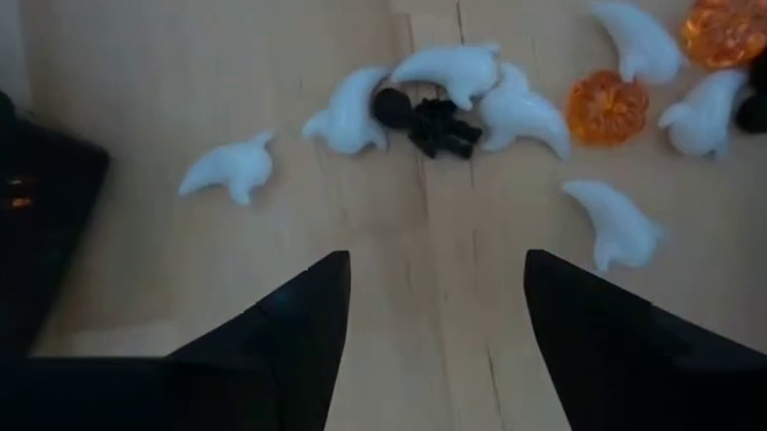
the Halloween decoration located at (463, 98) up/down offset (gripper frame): 36 millimetres up
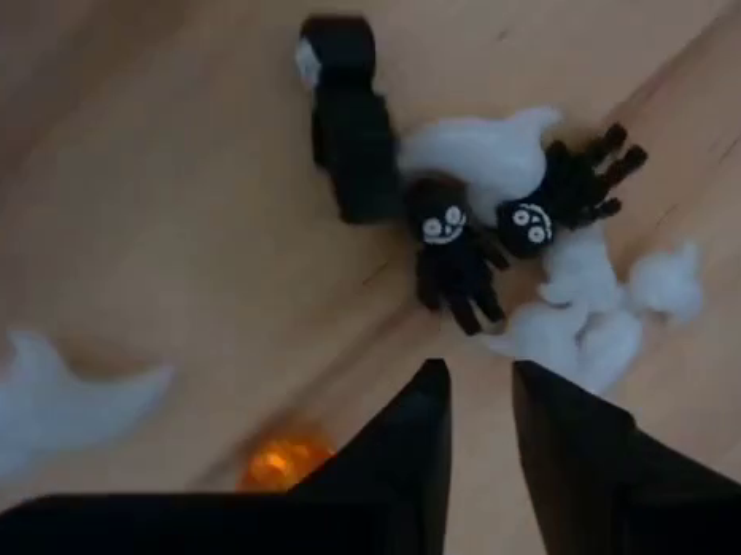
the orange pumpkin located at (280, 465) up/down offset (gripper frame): 22 millimetres down
